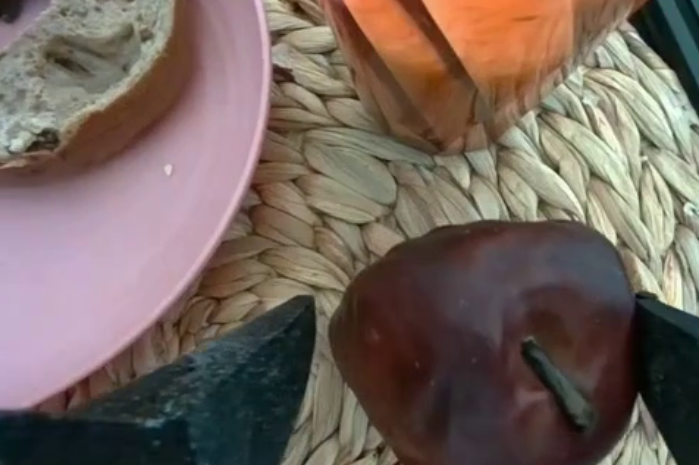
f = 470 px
(1) On a mirror-reversed display of this view, which side of the fruit at x=482, y=330 would the bagel at x=55, y=101 show up on, left or right?
Solution: right
(2) If you slide a sheet of paper down over the printed photo from its top edge, which of the bagel at x=55, y=101 or the fruit at x=482, y=330 gets hidden first?
Solution: the bagel
(3) Suppose the image were accidentally flipped horizontally. Would the bagel at x=55, y=101 then show up to the left or right of the fruit at x=482, y=330?
Solution: right
